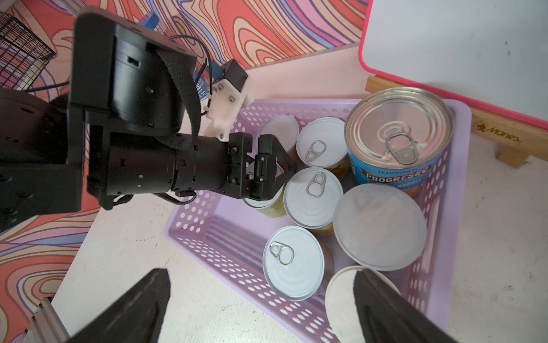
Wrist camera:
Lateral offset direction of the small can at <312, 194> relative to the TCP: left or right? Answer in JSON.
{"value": "right"}

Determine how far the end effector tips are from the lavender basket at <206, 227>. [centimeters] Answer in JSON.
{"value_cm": 30.2}

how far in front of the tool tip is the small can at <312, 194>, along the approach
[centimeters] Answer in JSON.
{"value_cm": 14.8}

